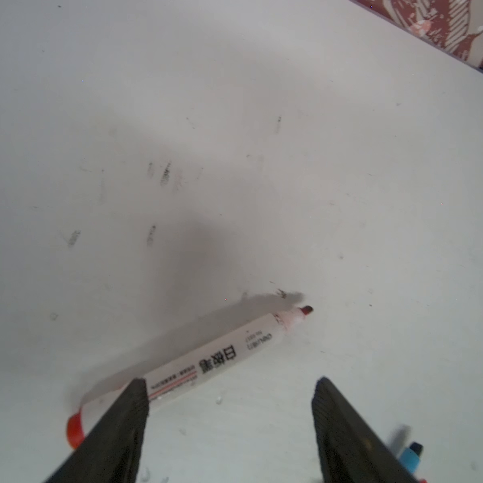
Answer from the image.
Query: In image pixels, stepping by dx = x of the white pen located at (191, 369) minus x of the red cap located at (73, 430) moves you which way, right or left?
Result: Right.
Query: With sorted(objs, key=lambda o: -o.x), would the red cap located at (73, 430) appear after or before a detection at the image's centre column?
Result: After.
